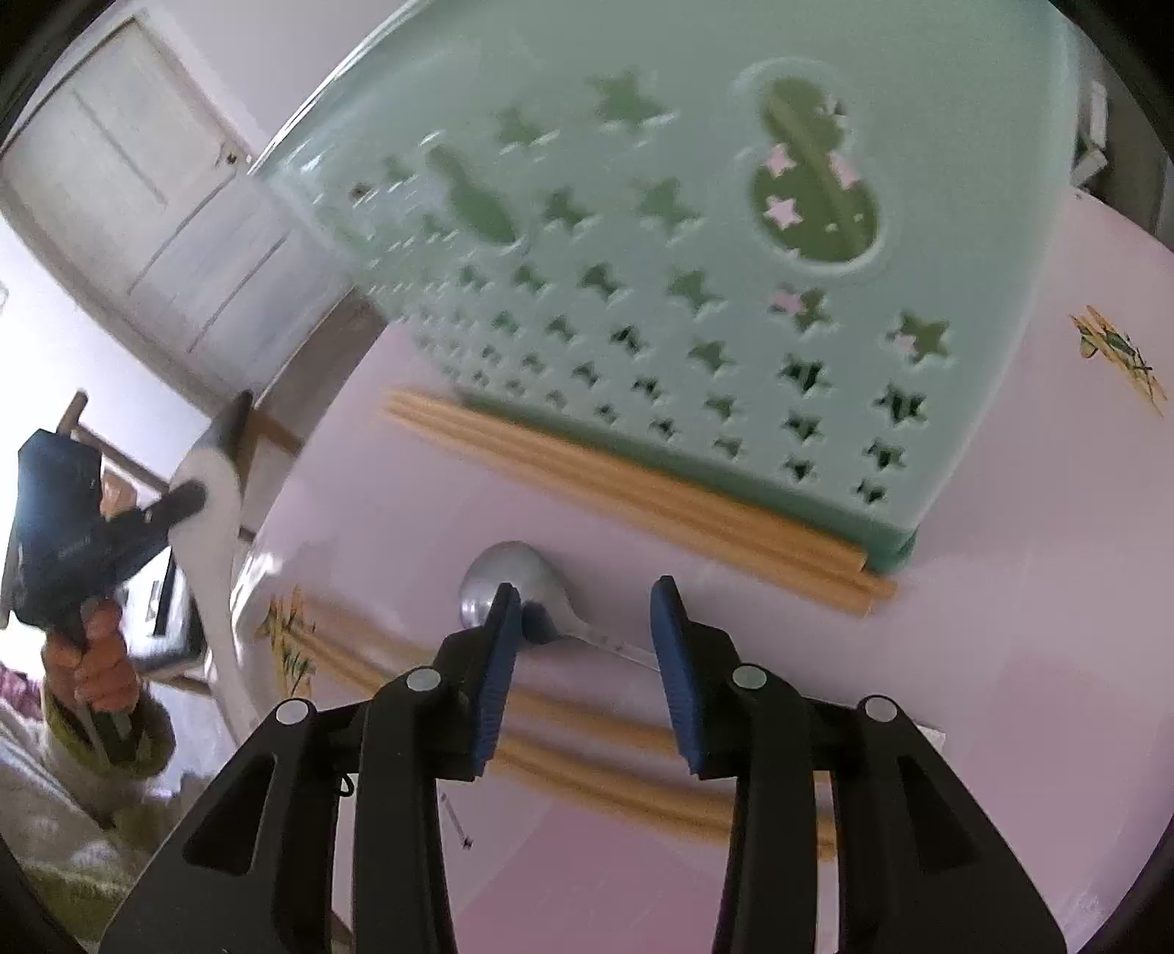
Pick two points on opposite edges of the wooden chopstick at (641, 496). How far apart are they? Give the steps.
Real size ≈ 1.9 cm
Edges: (632, 522), (651, 472)
Size in pixels = sqrt((651 - 632)^2 + (522 - 472)^2) = 53 px
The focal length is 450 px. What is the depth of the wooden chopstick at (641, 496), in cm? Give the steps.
Depth = focal length * real size / size in pixels = 450 * 1.9 / 53 = 16.1 cm
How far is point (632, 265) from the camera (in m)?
0.077
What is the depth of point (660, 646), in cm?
11.0
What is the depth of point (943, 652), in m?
0.098
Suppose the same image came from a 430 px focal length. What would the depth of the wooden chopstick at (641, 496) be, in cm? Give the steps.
Depth = focal length * real size / size in pixels = 430 * 1.9 / 53 = 15.4 cm
